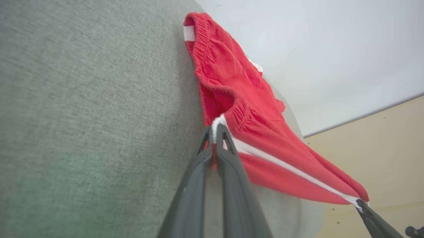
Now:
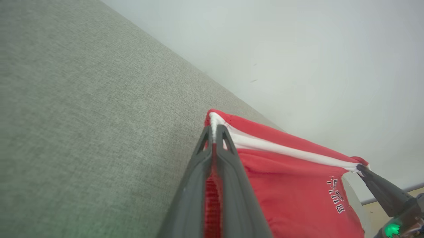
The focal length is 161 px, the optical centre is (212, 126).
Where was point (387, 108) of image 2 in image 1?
[322, 36]
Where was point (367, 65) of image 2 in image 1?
out of view
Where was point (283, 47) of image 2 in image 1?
out of view
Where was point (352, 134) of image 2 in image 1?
[295, 60]
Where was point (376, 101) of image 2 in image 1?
[313, 28]
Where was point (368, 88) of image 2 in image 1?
[308, 14]
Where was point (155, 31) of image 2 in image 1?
out of view
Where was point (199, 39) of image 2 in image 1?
out of view
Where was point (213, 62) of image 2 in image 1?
out of view
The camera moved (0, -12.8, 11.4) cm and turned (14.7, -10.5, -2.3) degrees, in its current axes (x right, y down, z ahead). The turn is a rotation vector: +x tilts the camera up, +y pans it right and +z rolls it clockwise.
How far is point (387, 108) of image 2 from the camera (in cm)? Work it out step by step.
Same point in image 1: (322, 36)
Lens distortion: too large to triangulate
Depth by eye ≈ 49.3 cm
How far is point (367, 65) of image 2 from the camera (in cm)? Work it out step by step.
Same point in image 1: out of view, so can't triangulate
Depth by eye ≈ 41.1 cm
